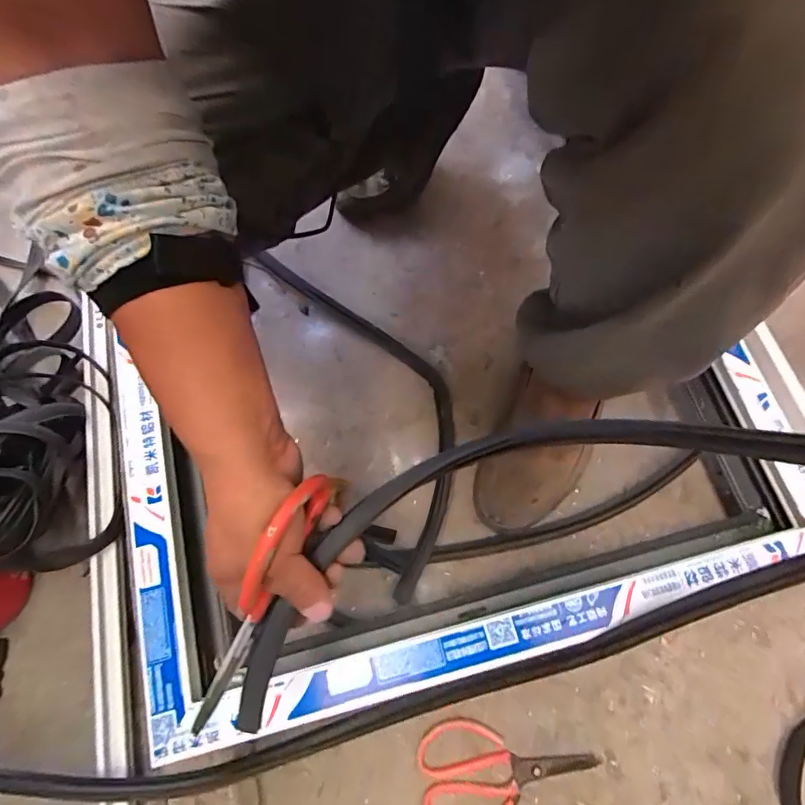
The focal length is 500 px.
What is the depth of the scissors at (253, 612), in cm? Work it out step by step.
Edges: (330, 477), (192, 727)
True span parallel to the image plane ≈ 19.0 cm
Span in the image = sqrt((330 - 192)^2 + (727 - 477)^2) = 286 px
Depth = focal length * true span / span in the image = 500 * 19.0 / 286 = 33.2 cm
